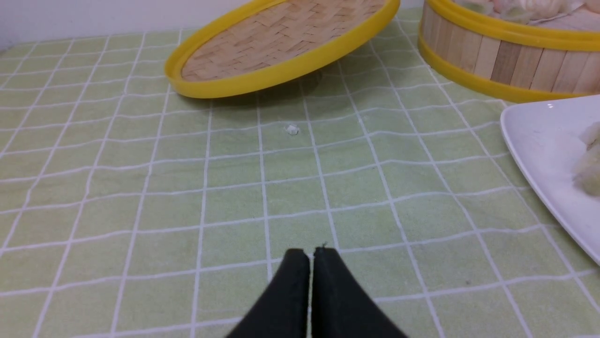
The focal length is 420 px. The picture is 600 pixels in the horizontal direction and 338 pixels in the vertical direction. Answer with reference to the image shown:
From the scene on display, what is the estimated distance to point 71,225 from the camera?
32.0 centimetres

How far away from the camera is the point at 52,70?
529 mm

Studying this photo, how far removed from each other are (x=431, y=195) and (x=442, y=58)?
0.628 ft

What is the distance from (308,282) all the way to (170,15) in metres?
0.58

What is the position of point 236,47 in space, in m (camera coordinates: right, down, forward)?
(-0.079, -0.152, 0.510)

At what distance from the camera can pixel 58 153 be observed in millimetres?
392

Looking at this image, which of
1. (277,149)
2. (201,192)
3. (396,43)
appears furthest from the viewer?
(396,43)

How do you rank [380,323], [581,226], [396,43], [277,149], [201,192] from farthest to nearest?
[396,43] → [277,149] → [201,192] → [581,226] → [380,323]

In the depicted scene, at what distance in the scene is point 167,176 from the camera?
356 mm

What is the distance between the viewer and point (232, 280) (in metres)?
0.28

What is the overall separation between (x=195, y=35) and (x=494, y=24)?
1.101 ft

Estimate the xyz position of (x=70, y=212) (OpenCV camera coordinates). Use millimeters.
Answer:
(-180, 30, 331)

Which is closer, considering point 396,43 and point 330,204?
point 330,204

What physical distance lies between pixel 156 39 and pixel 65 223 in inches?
12.97

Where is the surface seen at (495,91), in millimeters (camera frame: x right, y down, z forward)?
(189, -81, 414)

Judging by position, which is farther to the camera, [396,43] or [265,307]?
[396,43]

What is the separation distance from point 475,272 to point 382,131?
15.5 cm

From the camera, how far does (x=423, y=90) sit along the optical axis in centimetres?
43.4

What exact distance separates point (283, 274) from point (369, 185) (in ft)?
0.80

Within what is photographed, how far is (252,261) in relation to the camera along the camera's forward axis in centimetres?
28.7

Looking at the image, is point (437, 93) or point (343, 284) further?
point (437, 93)

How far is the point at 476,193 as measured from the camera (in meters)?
0.33

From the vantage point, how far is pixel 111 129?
0.41 metres
